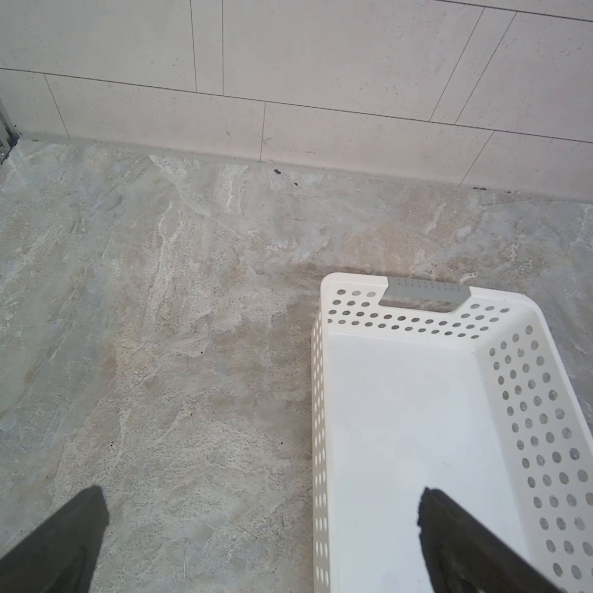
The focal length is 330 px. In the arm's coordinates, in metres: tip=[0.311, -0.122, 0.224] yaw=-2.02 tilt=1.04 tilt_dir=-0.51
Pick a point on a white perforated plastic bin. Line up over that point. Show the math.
White perforated plastic bin: at (444, 404)
Spot straight below the gripper: (240, 514)
Gap right in the image ≈ 0.202 m
Gap up in the image ≈ 0.090 m
Image right, in the arm's axes = (cos(yaw), sin(yaw)) = (cos(-2.02), sin(-2.02)) = (-0.434, -0.901)
Image up, in the arm's axes = (-sin(yaw), cos(yaw)) = (0.901, -0.434)
Move = gap right × image right + gap up × image up = 0.202 × (-0.434, -0.901) + 0.090 × (0.901, -0.434) = (-0.007, -0.221) m
Goal = tip + move = (0.311, -0.122) + (-0.007, -0.221) = (0.304, -0.343) m
Distance to move = √((-0.007)² + (-0.221)²) = 0.221 m
Already lined up (within 0.02 m)? 0.221 ≥ 0.02, so no
